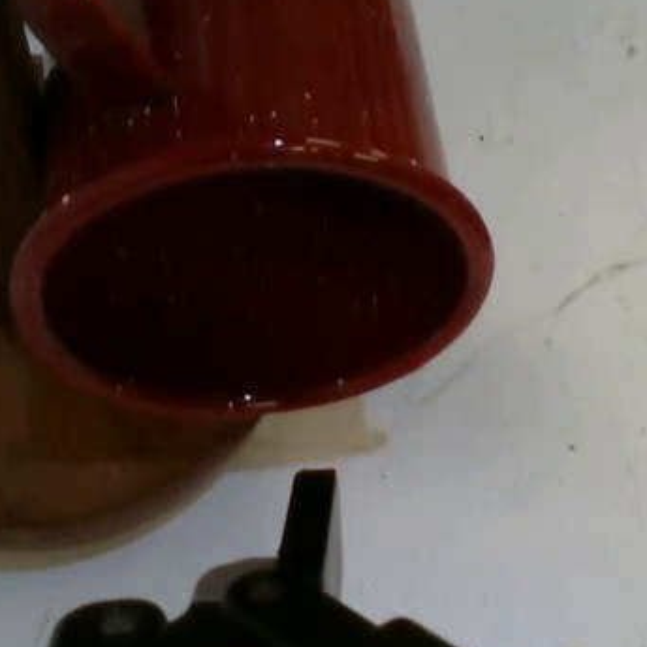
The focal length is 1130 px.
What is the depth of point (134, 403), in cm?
25.8
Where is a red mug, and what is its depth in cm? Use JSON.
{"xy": [254, 241], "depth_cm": 28.7}
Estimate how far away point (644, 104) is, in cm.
37.6
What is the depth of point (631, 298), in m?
0.34
